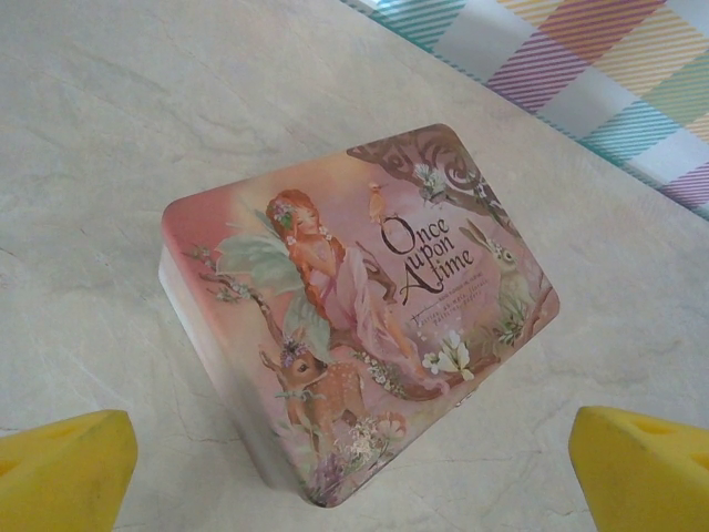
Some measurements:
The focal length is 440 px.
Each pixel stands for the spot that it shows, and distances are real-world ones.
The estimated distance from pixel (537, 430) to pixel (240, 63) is 42.9 cm.
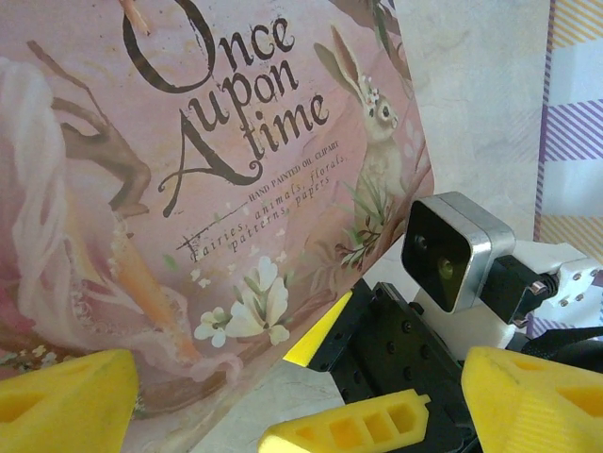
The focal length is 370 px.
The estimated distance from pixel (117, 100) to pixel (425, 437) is 15.1 cm.
